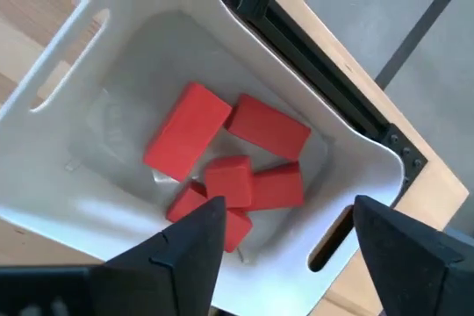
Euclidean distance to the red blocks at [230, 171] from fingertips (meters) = 0.106
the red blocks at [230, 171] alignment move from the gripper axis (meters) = 0.037 to the left, then 0.026 down
